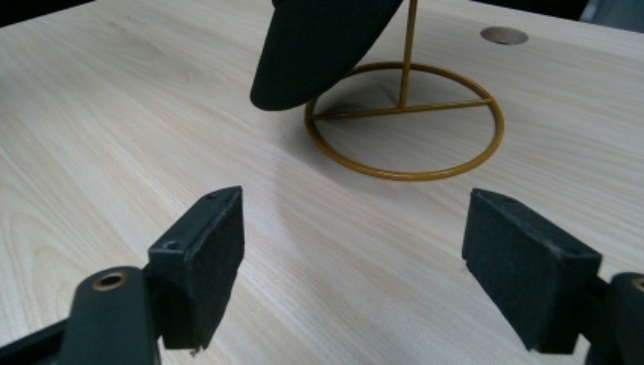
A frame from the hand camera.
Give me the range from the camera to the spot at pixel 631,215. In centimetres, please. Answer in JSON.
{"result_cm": 19.6}
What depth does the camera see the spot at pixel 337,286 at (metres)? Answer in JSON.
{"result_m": 0.174}
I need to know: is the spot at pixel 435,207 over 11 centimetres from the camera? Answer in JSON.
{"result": true}
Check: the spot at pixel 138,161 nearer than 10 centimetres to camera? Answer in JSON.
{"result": false}
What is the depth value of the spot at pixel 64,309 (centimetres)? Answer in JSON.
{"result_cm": 17.3}
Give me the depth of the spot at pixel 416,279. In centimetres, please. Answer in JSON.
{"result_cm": 17.5}
